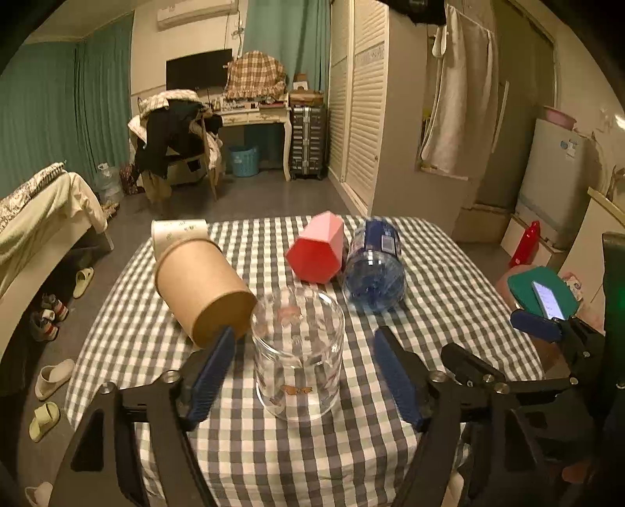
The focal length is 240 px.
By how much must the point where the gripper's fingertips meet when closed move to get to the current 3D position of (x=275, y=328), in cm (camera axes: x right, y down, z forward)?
(-1.6, 0.0, 0.2)

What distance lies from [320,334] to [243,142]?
2616 millimetres

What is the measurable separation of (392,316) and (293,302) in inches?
6.23

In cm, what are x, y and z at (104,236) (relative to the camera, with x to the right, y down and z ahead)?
(-129.3, -19.9, 116.3)

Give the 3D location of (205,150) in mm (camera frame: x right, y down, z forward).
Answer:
(-716, -852, 1504)

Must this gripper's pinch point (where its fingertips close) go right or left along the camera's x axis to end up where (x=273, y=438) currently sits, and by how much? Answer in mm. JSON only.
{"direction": "left", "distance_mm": 24}

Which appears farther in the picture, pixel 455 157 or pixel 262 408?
pixel 455 157

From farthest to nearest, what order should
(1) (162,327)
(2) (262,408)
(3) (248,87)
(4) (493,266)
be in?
1. (3) (248,87)
2. (4) (493,266)
3. (1) (162,327)
4. (2) (262,408)

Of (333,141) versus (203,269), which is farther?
(333,141)

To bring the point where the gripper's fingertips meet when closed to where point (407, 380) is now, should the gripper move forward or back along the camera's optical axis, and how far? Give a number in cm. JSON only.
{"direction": "back", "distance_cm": 5.5}

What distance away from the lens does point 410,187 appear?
112.1 cm

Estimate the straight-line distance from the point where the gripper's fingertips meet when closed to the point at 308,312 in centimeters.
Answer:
1.5

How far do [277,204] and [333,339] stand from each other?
1.726 m

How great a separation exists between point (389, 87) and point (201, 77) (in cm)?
204.3

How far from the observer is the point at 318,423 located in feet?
0.551

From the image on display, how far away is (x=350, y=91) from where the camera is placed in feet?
4.603

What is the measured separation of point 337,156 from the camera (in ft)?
6.317

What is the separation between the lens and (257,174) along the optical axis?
2343 millimetres

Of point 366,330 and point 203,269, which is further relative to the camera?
point 366,330

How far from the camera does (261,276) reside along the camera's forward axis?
313 millimetres

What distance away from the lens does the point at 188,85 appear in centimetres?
174.8

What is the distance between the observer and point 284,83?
6.097 ft

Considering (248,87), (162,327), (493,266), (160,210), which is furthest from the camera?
(248,87)

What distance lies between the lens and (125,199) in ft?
6.549

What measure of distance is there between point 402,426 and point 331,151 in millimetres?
2350

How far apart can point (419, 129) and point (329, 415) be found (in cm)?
122.3

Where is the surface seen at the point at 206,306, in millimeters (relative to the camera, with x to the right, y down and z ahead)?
(-78, 32, 180)
